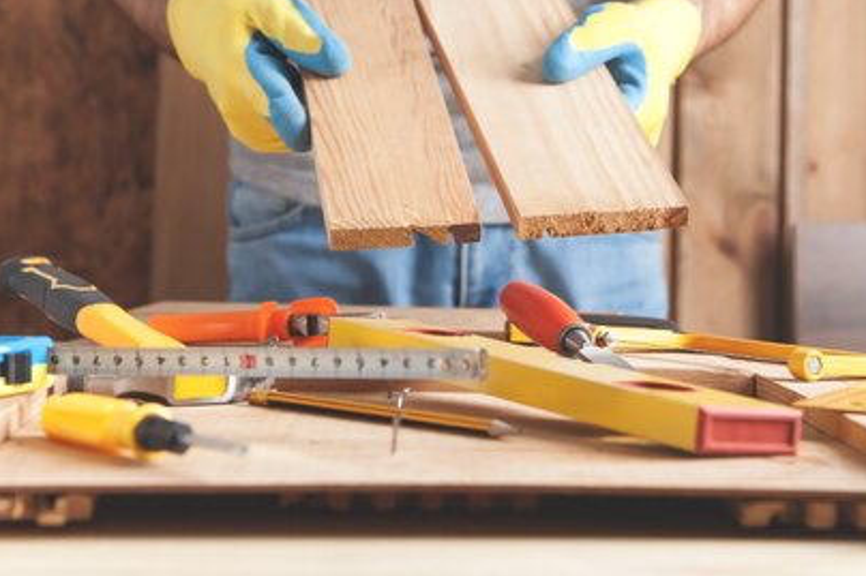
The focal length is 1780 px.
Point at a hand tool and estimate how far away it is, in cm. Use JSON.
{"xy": [601, 390], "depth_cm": 77.9}
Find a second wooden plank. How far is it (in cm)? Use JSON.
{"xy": [382, 116], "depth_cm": 100.8}
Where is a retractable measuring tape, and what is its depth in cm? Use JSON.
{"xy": [43, 360], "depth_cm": 83.5}
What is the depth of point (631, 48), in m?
1.07
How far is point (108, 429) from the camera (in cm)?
73.5
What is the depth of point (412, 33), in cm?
109.4
